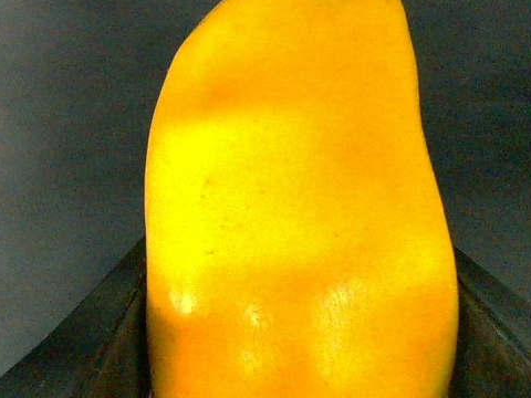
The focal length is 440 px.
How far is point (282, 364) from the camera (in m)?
0.065
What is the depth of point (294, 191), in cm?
7.1
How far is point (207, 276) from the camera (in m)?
0.069
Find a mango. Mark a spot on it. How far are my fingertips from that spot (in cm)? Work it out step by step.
Where the fingertips would meet: pixel (279, 237), depth ≈ 10.0 cm
Mango: pixel (302, 268), depth ≈ 6.8 cm
Forward = object depth − fingertip depth = 6.8 − 10.0 = -3.2 cm
Right of the fingertips ≈ 0.1 cm
Down from the fingertips ≈ -0.2 cm
Total distance = √(forward² + right² + down²) = √((-3.2)² + 0.1² + (-0.2)²) = 3.2 cm
